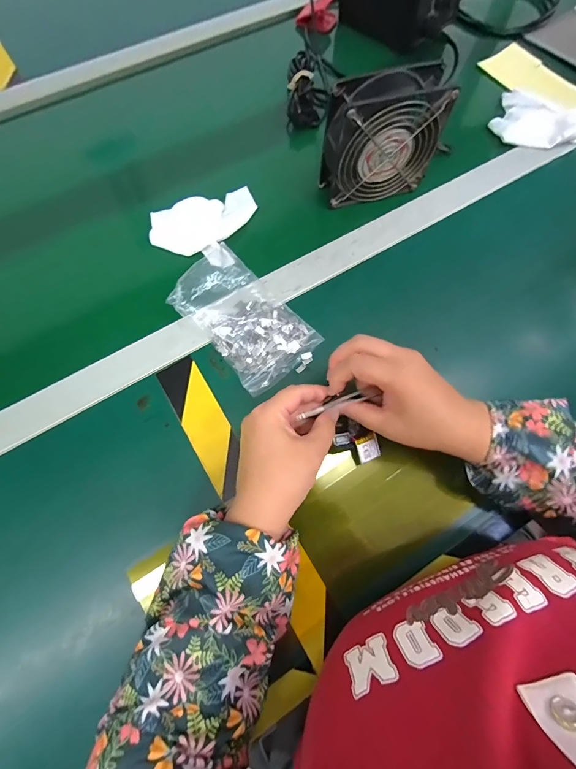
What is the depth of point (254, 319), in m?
0.328
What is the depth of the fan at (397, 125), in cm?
38.1
